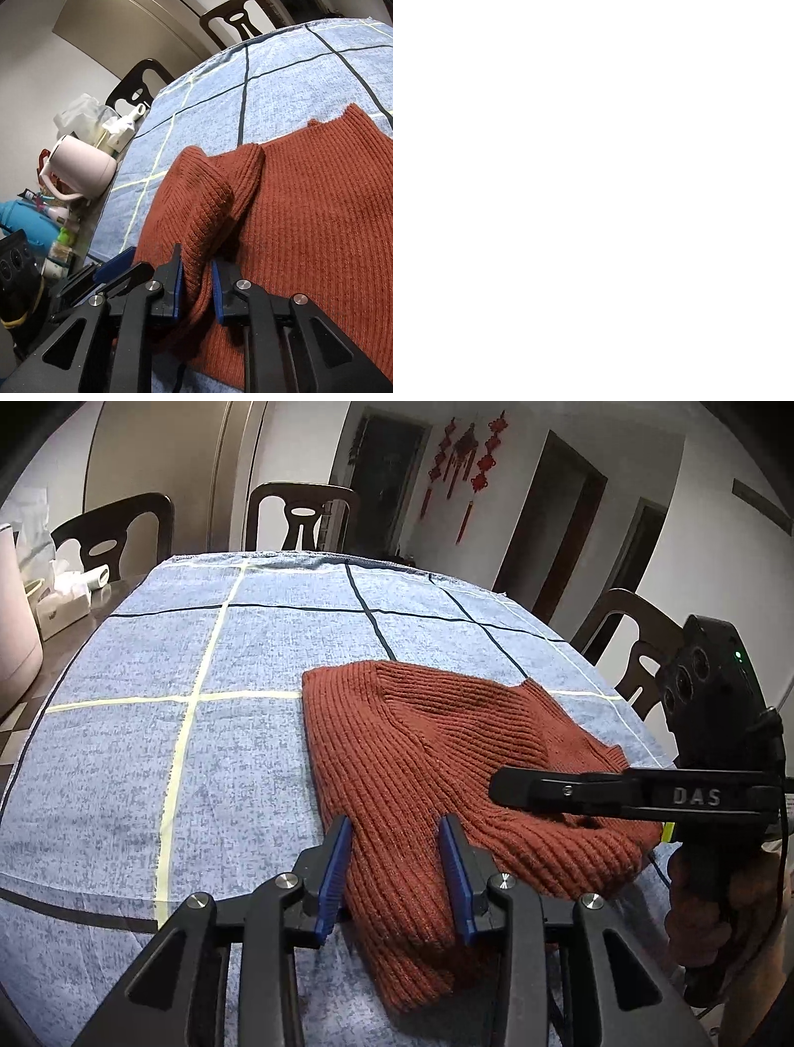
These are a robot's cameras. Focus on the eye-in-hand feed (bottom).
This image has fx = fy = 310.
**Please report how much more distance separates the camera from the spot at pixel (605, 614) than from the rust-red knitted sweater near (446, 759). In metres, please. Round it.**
0.36 metres

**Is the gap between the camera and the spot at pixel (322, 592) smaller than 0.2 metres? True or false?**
false

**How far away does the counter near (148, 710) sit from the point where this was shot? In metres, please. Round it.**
0.16 metres

